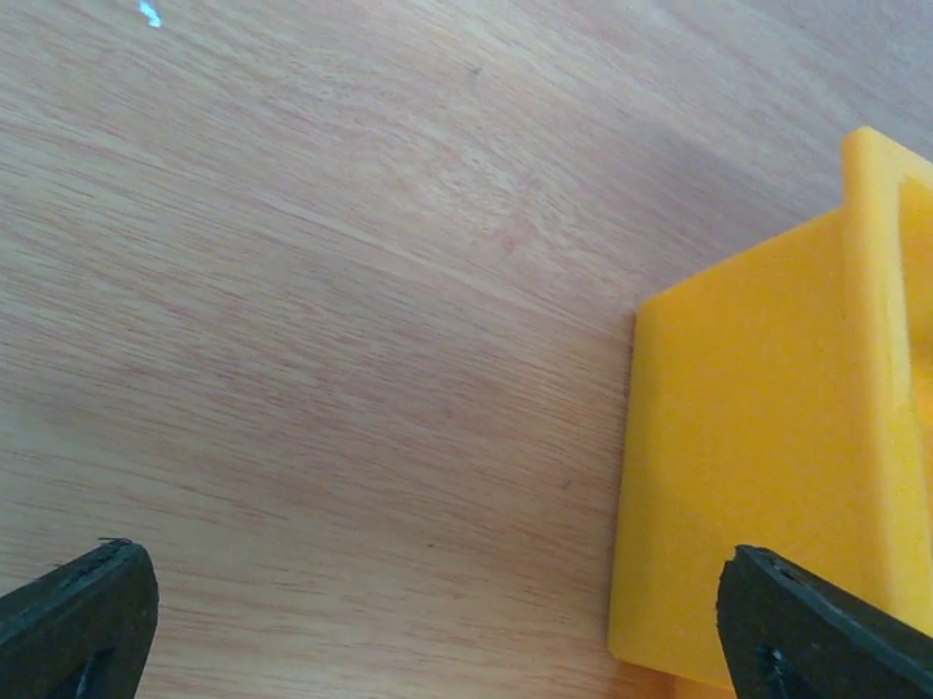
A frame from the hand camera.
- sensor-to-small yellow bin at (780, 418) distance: 122 mm
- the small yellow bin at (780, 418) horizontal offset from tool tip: right 69 mm
